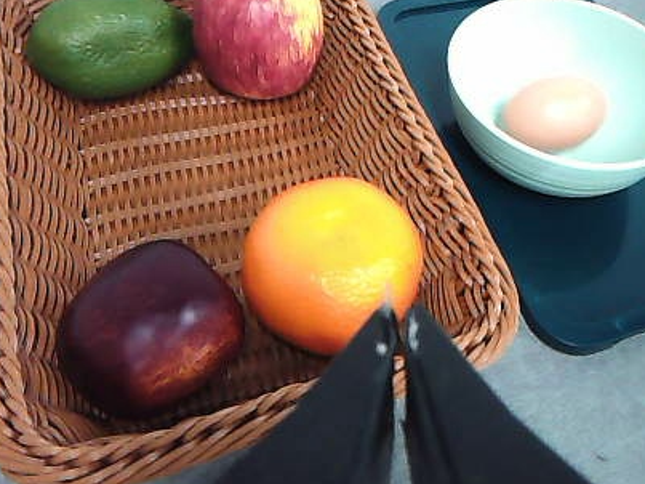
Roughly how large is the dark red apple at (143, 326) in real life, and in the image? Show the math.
Real span ≈ 5.8 cm
Endpoints: (95, 274), (199, 387)
Apparent span = √((199 - 95)² + (387 - 274)²) = 154 px
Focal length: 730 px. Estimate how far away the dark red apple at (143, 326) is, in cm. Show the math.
Distance = focal length × real span / apparent span = 730 × 5.8 / 154 = 27.5 cm
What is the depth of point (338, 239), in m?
0.292
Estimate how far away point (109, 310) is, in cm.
26.4
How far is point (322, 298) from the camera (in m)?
0.283
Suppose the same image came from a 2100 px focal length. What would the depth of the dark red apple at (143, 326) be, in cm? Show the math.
Distance = focal length × real span / apparent span = 2100 × 5.8 / 154 = 79.1 cm
